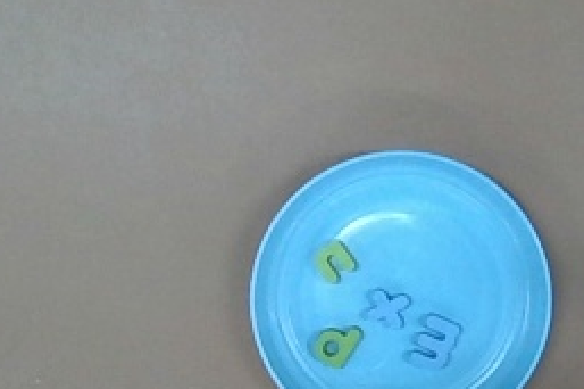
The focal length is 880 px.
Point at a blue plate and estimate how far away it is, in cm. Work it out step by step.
Pixel: (401, 276)
Edges: (251, 300), (551, 300)
Apparent span = 551 − 251 = 300 px
Actual span ≈ 20.0 cm
Distance = focal length × actual span ÷ apparent span = 880 × 20.0 ÷ 300 = 58.7 cm
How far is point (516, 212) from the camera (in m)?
0.573
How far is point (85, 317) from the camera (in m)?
0.613
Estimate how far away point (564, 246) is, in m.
0.603
